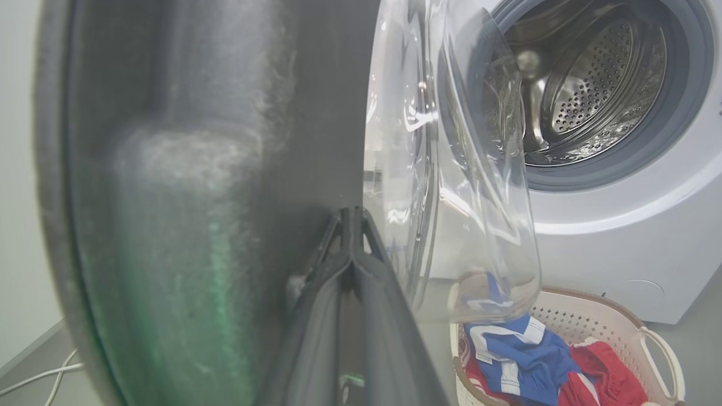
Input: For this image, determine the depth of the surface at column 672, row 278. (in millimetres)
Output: Roughly 503 mm.
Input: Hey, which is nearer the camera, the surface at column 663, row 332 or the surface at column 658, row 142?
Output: The surface at column 658, row 142.
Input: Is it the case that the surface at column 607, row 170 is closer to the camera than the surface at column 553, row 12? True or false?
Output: True.
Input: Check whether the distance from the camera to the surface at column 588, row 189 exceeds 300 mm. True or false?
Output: True.
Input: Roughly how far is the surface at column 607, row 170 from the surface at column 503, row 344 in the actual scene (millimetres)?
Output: Roughly 335 mm.
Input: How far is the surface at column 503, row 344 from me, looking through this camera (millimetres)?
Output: Roughly 462 mm.
